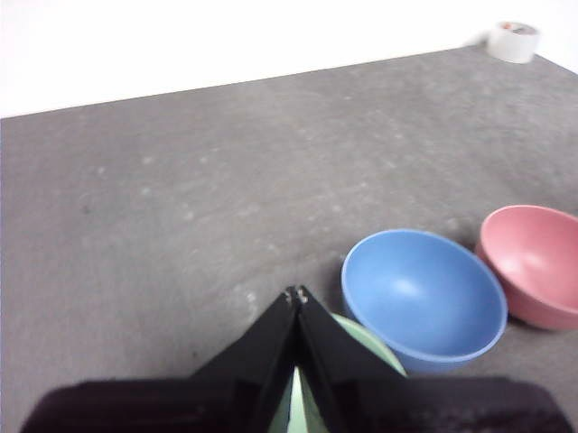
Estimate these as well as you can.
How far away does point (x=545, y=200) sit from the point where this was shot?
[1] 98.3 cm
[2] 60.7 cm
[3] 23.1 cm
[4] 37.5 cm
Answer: [2]
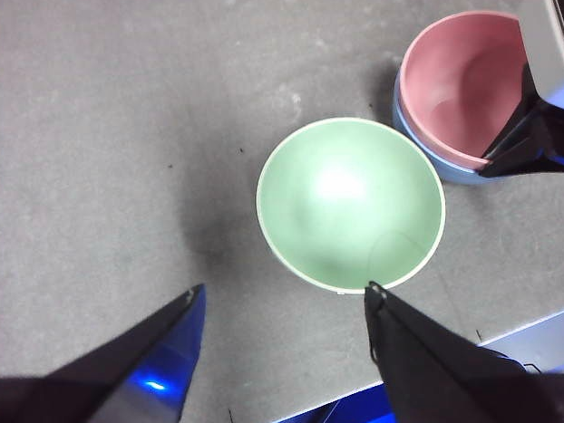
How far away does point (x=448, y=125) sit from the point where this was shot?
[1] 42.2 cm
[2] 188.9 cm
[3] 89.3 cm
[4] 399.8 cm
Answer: [1]
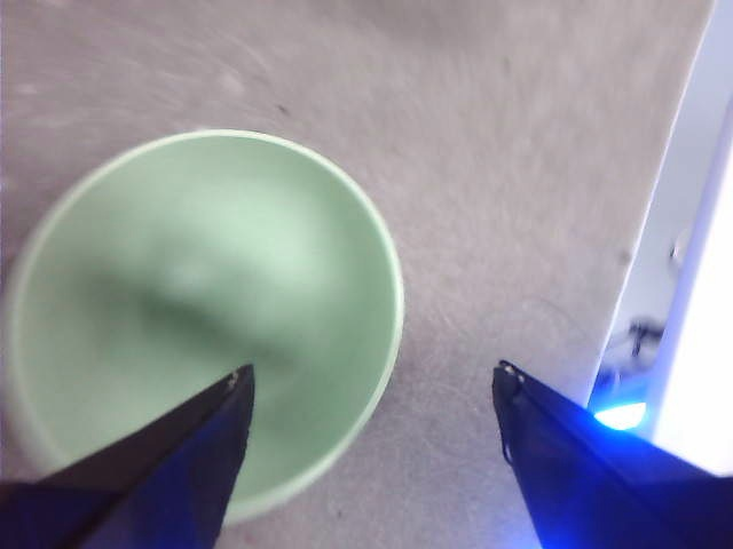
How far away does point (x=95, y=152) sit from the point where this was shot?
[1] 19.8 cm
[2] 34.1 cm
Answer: [2]
